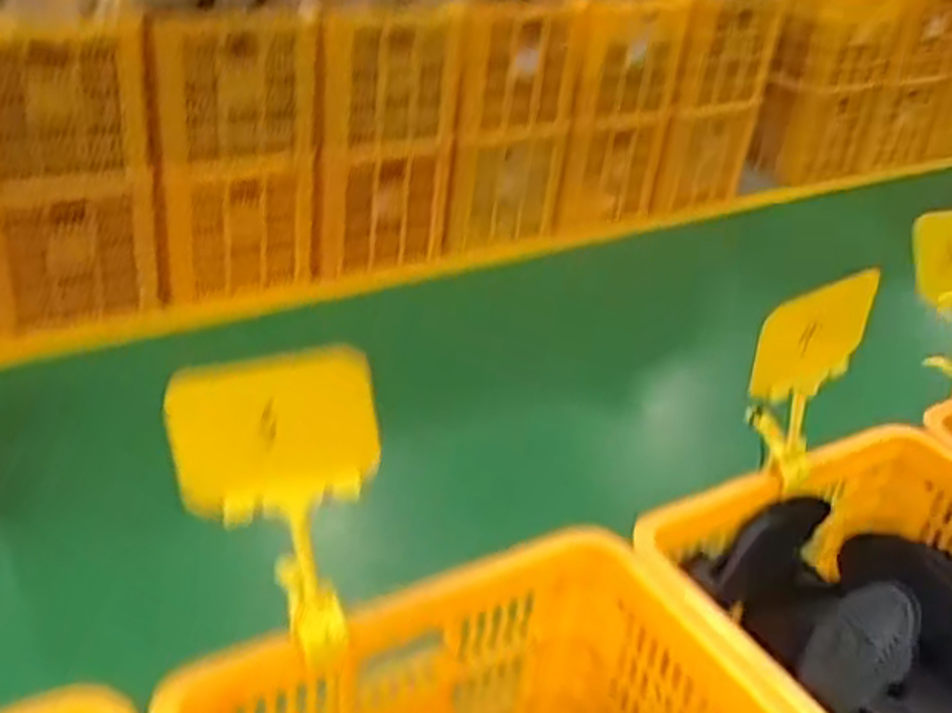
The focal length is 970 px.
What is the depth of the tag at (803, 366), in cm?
89.5
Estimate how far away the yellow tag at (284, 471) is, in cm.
70.6
